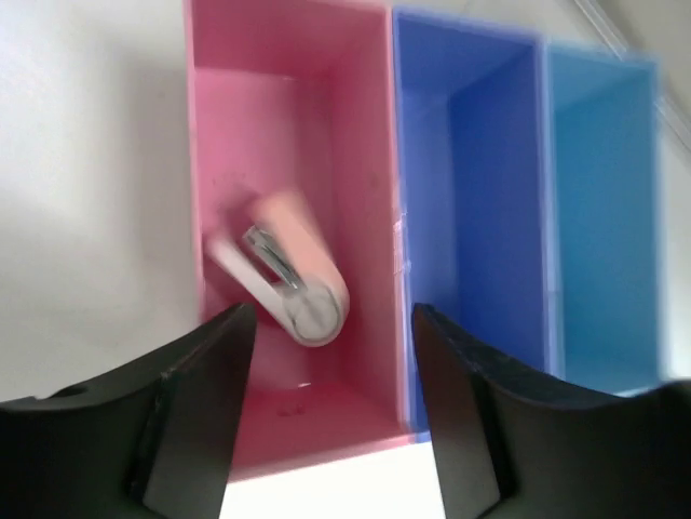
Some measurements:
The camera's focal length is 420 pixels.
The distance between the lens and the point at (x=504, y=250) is 211 mm.
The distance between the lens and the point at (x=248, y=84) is 204 mm.
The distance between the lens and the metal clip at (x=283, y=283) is 188 mm.
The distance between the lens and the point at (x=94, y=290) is 188 mm.
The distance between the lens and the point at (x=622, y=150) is 224 mm.
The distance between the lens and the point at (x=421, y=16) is 164 mm.
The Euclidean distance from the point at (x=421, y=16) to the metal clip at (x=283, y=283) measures 122 mm.
